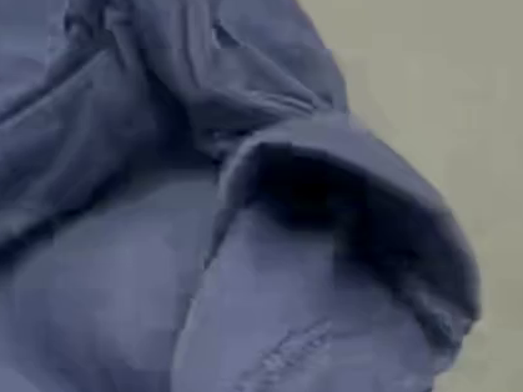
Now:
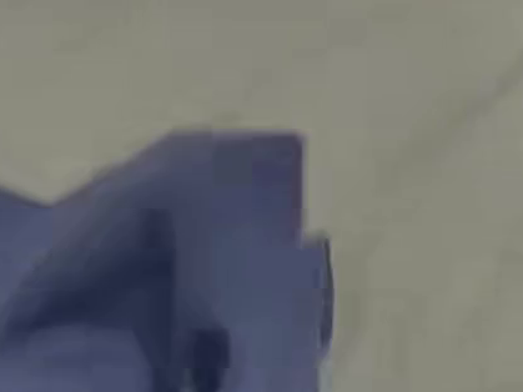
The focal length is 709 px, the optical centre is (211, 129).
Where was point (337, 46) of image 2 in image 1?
[452, 363]
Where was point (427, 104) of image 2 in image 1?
out of view
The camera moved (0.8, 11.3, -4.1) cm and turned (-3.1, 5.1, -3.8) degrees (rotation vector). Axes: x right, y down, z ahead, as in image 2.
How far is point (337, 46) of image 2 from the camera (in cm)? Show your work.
Match in image 1: (452, 363)
Lens distortion: too large to triangulate
Depth by eye ~ 29.8 cm
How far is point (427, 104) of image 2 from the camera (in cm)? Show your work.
Match in image 1: out of view, so can't triangulate
Depth by eye ~ 28.2 cm
